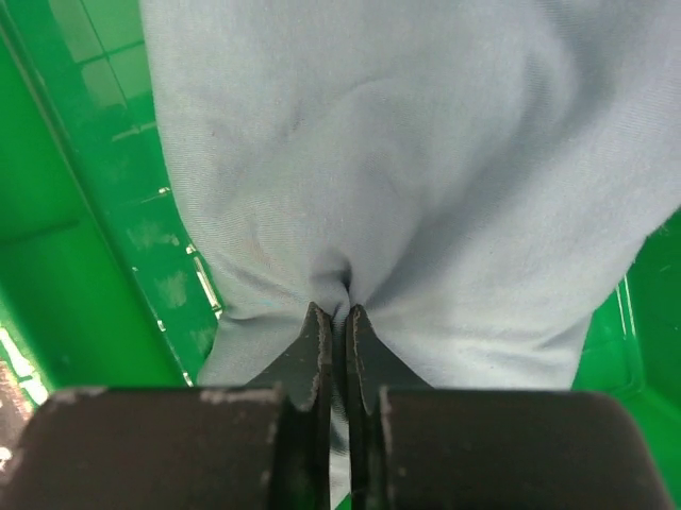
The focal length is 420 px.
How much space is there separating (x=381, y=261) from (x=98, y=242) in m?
0.116

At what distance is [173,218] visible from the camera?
178 millimetres

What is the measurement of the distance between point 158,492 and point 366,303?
0.410ft

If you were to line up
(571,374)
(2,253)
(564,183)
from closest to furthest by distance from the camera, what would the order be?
(2,253) → (564,183) → (571,374)

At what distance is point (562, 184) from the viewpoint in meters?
0.147

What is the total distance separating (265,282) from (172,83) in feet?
0.260

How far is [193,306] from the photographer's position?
0.187 metres

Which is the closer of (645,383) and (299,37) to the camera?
(299,37)

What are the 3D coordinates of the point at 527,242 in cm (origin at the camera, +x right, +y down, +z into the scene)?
(6.6, -0.6, 15.1)

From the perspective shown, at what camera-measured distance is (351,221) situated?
0.152m

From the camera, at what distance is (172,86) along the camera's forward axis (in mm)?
147

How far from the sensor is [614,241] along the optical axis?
15.4 centimetres

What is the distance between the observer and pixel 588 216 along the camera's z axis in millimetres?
149

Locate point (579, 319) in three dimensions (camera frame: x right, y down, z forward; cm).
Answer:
(9.7, 2.5, 17.1)

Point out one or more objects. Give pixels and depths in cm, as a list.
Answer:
- grey-blue t-shirt [425, 158]: 15.3 cm

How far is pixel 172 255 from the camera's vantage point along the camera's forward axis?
0.181 meters

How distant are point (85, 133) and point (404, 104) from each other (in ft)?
0.419

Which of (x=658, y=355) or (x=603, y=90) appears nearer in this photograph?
(x=603, y=90)
